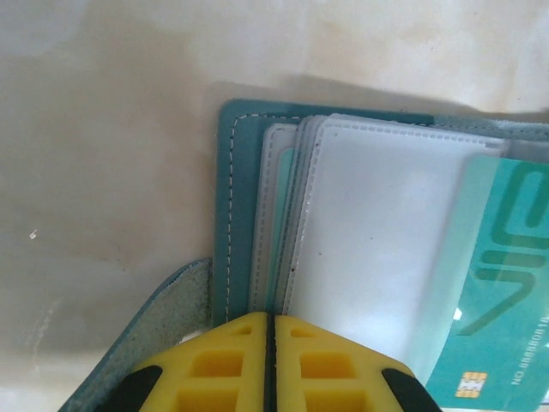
the teal credit card at (x=492, y=365) distance from fingertips (centimetres) = 7.6
